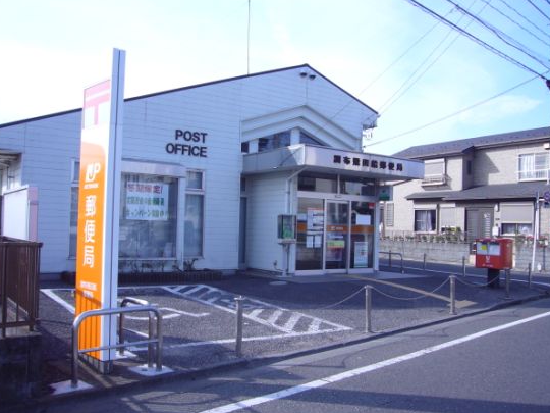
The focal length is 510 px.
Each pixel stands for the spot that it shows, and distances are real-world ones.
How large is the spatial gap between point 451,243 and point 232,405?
25.2 metres

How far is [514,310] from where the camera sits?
490 inches

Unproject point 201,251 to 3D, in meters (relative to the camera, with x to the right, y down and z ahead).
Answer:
(-2.24, 1.36, 15.43)

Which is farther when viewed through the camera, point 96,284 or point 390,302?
point 390,302

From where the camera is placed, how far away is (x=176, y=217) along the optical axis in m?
14.6

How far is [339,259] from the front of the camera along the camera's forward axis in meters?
16.7

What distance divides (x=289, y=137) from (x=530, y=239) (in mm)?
16011

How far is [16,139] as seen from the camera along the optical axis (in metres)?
12.6

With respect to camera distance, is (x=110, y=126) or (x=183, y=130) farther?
(x=183, y=130)

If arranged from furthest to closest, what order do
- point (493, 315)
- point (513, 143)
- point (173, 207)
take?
point (513, 143) > point (173, 207) > point (493, 315)

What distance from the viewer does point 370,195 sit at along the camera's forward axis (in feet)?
57.1

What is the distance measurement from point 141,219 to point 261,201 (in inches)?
160

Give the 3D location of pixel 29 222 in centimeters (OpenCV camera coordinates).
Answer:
(-329, 22, 678)

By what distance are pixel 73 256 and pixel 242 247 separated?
5.56 m

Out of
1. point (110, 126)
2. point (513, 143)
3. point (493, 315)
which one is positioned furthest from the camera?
point (513, 143)

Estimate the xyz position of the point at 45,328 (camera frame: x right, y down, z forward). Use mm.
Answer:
(-3650, 1941, 8010)

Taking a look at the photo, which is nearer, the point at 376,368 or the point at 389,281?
the point at 376,368

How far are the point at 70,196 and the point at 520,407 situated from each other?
11.4m

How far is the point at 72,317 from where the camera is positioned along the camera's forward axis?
9065 mm

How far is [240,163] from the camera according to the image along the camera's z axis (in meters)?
16.4

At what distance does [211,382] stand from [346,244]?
1111 cm

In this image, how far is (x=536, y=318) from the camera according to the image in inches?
438

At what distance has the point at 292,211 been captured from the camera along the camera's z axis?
50.4 feet
